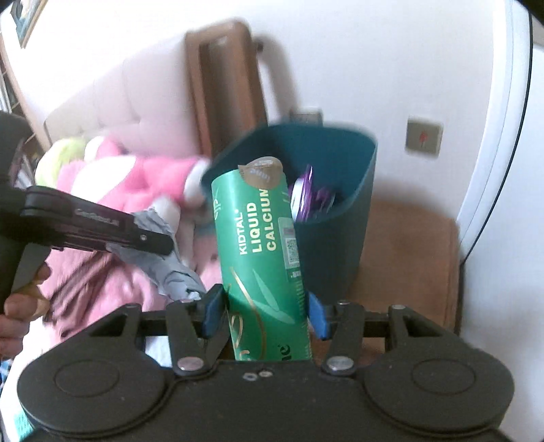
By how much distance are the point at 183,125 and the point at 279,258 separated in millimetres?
574

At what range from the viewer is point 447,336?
0.06 metres

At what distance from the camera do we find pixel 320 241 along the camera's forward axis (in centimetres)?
27.5

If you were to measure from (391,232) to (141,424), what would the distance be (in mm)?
588

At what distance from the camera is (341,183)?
0.41 metres

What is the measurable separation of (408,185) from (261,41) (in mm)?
482

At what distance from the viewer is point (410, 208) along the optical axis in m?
0.57

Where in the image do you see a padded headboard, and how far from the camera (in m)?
[143, 112], 0.585 m

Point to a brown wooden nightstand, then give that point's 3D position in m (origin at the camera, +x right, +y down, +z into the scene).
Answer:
(408, 258), at (0.297, 0.058, 0.481)

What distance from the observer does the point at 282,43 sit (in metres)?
0.43

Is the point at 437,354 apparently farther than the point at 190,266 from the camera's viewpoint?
No

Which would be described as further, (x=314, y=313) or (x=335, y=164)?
(x=335, y=164)

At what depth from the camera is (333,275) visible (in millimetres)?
348

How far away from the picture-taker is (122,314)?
78 millimetres

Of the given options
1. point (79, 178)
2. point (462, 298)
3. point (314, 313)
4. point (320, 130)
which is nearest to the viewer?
point (314, 313)

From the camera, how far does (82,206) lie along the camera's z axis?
0.15 m

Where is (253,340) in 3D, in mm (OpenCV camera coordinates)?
(-7, 51, 113)

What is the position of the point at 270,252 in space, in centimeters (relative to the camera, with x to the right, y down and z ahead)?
(0.1, 1.0, 11.8)

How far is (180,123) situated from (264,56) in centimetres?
26.1

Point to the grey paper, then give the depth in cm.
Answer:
[163,258], 24.3 cm
